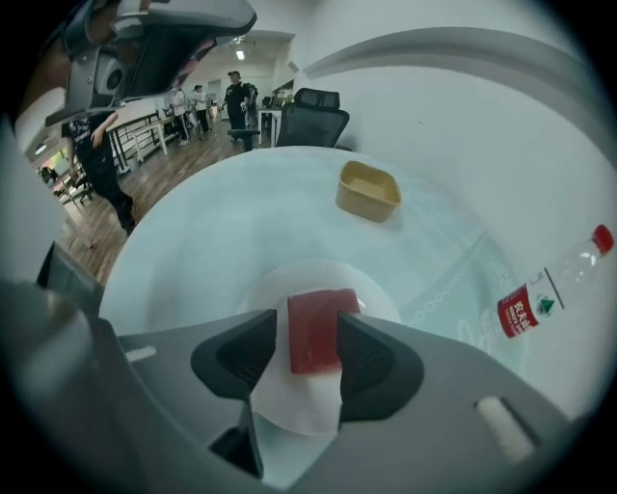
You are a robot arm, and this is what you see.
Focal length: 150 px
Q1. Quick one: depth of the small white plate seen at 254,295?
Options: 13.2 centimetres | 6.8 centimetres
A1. 13.2 centimetres

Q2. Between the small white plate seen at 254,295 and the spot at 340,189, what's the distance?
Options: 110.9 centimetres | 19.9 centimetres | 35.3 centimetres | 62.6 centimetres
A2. 19.9 centimetres

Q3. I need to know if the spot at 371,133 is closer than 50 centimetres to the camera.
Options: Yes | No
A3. No

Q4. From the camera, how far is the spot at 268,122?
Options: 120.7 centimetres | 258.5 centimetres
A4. 258.5 centimetres

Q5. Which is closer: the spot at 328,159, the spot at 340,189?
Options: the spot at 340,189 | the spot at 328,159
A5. the spot at 340,189

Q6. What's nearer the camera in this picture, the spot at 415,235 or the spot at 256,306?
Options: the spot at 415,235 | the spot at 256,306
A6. the spot at 256,306

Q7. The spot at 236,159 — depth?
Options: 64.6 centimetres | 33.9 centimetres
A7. 33.9 centimetres

